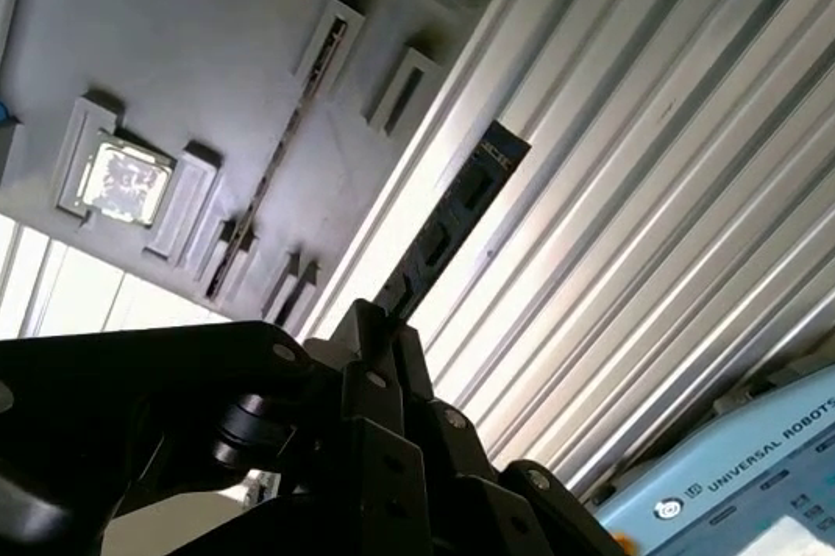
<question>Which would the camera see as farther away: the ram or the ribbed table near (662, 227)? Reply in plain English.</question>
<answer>I think the ribbed table.</answer>
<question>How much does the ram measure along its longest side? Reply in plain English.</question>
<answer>Around 4.8 centimeters, longest side.</answer>
